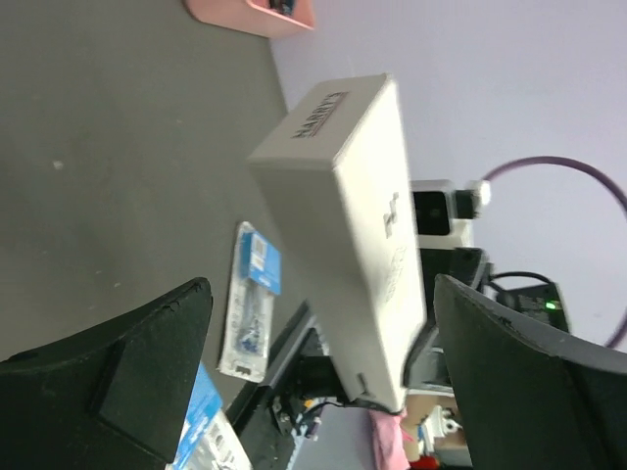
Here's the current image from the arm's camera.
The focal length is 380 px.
[INFO] point (585, 96) depth value: 635 mm.
[INFO] depth margin point (78, 48) over point (142, 373): 233 mm.
[INFO] camera-to-point (348, 336) distance: 175 mm.
[INFO] depth order point (164, 261) vs point (497, 449) - farther: Point (164, 261).
[INFO] camera-to-point (239, 208) distance: 533 mm.
